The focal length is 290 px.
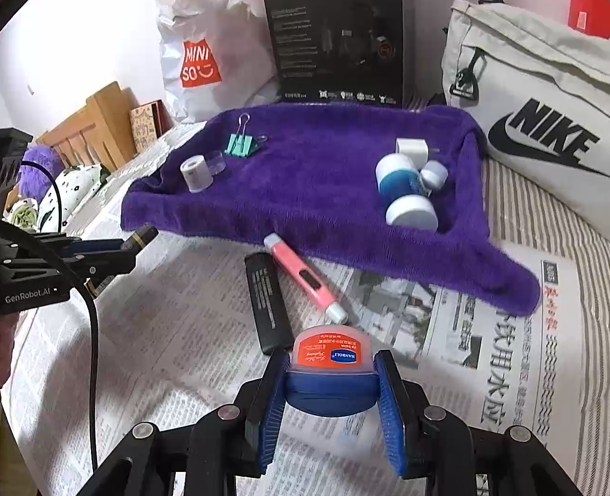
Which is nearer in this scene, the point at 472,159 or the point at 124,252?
the point at 124,252

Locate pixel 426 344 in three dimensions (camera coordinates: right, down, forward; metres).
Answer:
(0.072, 0.056, 0.155)

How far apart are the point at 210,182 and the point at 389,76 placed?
289mm

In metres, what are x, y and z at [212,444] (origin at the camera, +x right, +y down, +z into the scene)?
(-0.025, 0.048, 0.058)

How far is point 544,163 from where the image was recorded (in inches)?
8.27

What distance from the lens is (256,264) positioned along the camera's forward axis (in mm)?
207

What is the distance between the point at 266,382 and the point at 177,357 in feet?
0.396

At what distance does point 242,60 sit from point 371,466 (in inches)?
20.39

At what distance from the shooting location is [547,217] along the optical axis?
0.209 meters

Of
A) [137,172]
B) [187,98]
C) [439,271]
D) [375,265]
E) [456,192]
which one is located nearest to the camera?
[439,271]

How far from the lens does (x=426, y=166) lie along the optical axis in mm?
229

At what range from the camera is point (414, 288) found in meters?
0.183

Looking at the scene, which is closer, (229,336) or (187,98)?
(229,336)

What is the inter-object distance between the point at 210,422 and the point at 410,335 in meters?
0.132

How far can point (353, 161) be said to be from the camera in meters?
0.293

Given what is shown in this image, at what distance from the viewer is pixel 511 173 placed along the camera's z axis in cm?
25.9

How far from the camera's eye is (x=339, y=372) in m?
0.097

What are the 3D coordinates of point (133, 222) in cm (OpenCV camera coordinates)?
(-19.7, -3.5, 29.0)

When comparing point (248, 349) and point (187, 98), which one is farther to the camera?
point (187, 98)

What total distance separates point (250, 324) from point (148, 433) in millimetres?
127

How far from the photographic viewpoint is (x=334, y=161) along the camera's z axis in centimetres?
29.7

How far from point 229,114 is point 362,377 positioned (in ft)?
1.322

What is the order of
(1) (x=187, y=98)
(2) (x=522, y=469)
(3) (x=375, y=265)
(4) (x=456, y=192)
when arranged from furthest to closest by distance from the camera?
(1) (x=187, y=98)
(4) (x=456, y=192)
(3) (x=375, y=265)
(2) (x=522, y=469)
